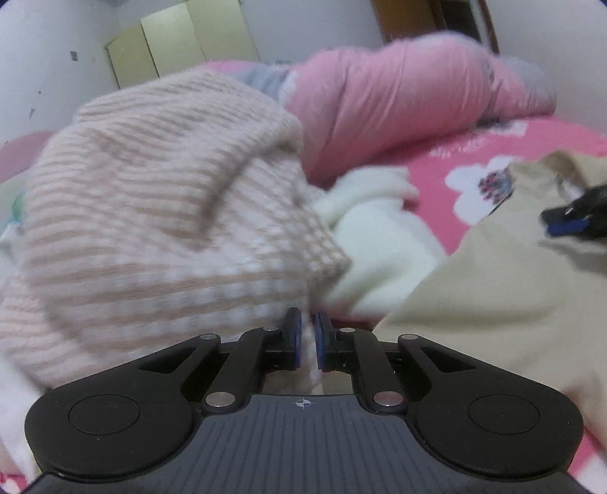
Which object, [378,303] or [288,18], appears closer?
[378,303]

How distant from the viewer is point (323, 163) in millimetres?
496

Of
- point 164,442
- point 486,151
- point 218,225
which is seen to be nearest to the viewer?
point 164,442

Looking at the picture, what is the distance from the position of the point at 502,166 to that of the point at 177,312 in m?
0.56

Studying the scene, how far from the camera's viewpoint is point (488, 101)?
57.1cm

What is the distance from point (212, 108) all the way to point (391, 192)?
0.789 feet

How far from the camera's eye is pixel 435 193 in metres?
0.41

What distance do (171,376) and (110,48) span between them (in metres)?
2.27

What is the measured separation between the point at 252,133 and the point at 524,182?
0.37m

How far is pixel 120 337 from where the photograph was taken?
12.4 cm

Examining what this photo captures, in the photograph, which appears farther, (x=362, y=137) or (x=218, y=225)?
(x=362, y=137)

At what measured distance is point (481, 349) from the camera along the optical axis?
0.16 m

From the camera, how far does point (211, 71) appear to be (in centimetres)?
32.5

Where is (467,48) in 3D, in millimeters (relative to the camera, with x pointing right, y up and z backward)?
(445, 551, -532)

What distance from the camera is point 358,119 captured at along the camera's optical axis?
46.7cm

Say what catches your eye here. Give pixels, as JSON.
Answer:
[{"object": "pink-and-white knit sweater", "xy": [151, 212]}]

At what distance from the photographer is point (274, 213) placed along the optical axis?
0.19 m

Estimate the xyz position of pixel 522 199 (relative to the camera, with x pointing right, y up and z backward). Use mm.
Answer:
(291, 70, -295)
